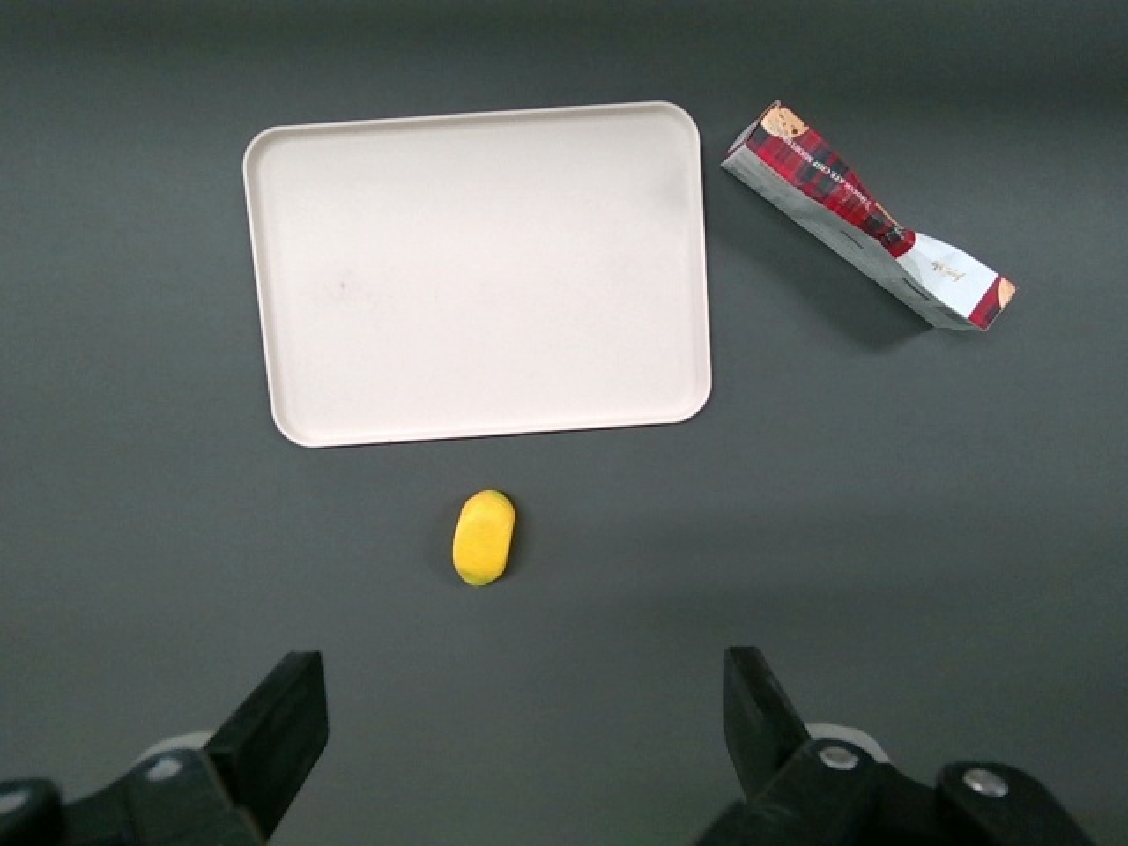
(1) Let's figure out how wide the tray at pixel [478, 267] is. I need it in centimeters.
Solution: Around 27.1 centimeters, I'd say.
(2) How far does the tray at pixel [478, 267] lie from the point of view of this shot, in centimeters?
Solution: The depth is 58.7 centimeters.
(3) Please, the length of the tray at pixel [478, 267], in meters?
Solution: Probably 0.382 meters.
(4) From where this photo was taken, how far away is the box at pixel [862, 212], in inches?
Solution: The depth is 19.6 inches.
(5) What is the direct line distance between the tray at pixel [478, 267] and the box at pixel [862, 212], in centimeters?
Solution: Around 30.7 centimeters, point to point.
